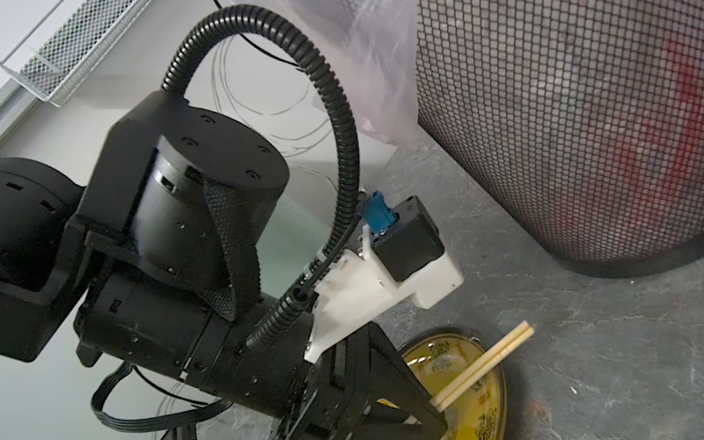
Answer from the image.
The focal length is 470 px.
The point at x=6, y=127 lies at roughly 62.0 centimetres from the camera.
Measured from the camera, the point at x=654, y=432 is 19.9 centimetres away.
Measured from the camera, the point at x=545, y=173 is 22.5 centimetres away.
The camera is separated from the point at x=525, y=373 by 28.0 centimetres.
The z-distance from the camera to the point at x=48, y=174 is 25.9 centimetres.
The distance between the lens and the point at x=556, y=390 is 25.6 centimetres.
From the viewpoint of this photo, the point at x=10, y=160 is 25.7 centimetres away.
